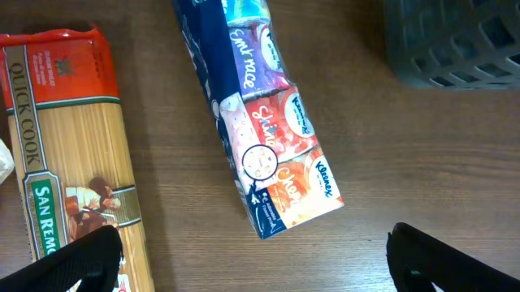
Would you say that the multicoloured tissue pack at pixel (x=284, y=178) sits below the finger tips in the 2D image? No.
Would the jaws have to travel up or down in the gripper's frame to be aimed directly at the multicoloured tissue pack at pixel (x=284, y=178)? Down.
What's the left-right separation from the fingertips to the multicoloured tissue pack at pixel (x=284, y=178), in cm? Right by 1.9 cm.
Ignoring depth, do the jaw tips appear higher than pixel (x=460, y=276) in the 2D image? Yes.
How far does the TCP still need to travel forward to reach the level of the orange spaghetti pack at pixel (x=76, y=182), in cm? Approximately 10.2 cm.
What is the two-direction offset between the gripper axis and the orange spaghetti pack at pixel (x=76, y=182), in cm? Left by 14.5 cm, then down by 4.4 cm.
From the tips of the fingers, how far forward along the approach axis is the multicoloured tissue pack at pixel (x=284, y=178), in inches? Approximately 3.9 in.
